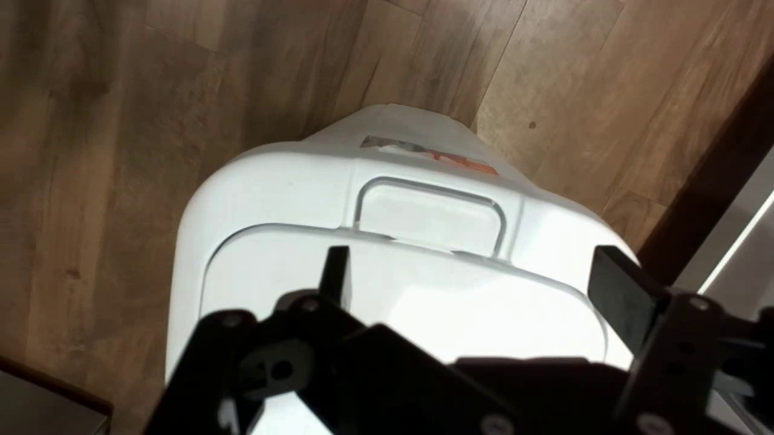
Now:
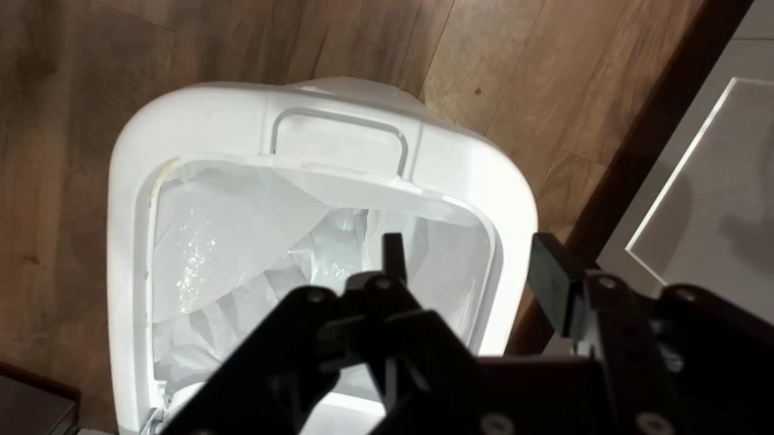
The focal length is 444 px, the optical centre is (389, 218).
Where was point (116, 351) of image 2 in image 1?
hidden
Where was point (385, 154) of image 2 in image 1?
[482, 231]
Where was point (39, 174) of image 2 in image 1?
[86, 191]
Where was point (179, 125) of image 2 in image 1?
[258, 192]
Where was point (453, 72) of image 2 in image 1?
[507, 104]
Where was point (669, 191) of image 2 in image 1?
[744, 243]
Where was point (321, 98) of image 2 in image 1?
[410, 166]
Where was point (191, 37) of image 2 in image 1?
[243, 61]
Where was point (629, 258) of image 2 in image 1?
hidden
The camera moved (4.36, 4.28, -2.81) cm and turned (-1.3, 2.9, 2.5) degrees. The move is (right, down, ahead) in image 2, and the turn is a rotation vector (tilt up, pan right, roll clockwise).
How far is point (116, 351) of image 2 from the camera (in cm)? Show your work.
Same point in image 1: hidden, so can't triangulate
Depth ≈ 35.4 cm
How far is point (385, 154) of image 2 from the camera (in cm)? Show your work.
Same point in image 1: (482, 231)
Lens distortion: small
Corrected for the turn = (482, 231) rotated by (1.3, -2.9, -2.5) degrees = (459, 217)
Disparity in x = 459 - 385 = 74 px
Pixels from centre = 459 - 389 = 70 px
Depth = (focal length × move right - pixels from centre × move ahead) / disparity = (444 × 4.36 - 70 × (-2.81)) / 74 = (1935.84 - (-196.7)) / 74 = 2132.54 / 74 = 28.8 cm
